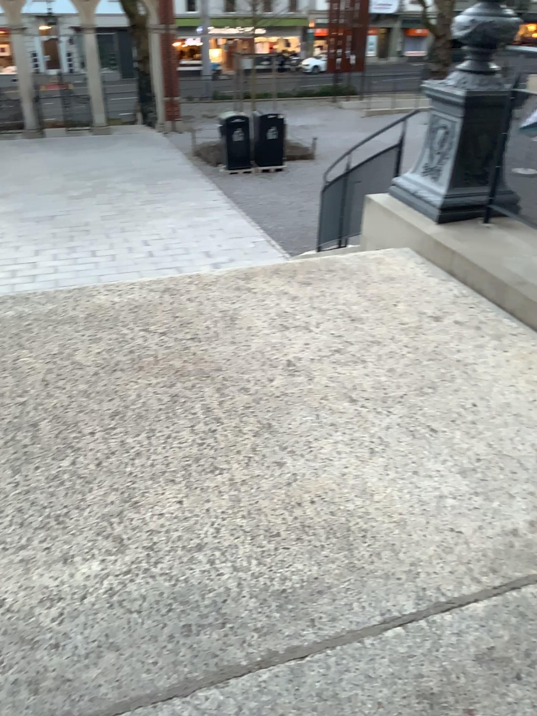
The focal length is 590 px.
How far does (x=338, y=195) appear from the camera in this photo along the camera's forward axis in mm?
4414

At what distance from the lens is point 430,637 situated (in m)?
1.49

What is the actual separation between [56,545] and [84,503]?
0.17m

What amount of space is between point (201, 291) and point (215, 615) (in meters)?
2.04

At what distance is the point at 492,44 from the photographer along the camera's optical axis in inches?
139

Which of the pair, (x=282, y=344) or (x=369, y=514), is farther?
(x=282, y=344)

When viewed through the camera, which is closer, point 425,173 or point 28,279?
point 28,279

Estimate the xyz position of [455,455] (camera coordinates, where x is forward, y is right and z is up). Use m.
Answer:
(2.10, 0.67, -0.38)

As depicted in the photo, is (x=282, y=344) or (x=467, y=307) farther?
(x=467, y=307)

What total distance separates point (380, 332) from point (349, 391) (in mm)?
560

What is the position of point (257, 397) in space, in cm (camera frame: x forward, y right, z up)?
(240, -4, -19)

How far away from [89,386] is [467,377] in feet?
5.28

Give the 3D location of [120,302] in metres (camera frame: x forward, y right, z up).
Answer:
(3.18, -0.79, 0.26)

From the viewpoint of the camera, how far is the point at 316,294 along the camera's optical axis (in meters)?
3.28

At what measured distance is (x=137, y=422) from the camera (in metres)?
2.25

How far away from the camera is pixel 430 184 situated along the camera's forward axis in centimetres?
392

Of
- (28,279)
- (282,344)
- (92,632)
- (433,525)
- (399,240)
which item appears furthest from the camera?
(399,240)

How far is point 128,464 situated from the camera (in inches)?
80.5

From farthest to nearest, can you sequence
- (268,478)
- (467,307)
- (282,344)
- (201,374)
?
(467,307)
(282,344)
(201,374)
(268,478)

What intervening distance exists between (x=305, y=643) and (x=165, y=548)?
0.49 metres

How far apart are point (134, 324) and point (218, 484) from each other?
1248 mm

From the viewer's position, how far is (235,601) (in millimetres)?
1581

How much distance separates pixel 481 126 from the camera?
3594 millimetres
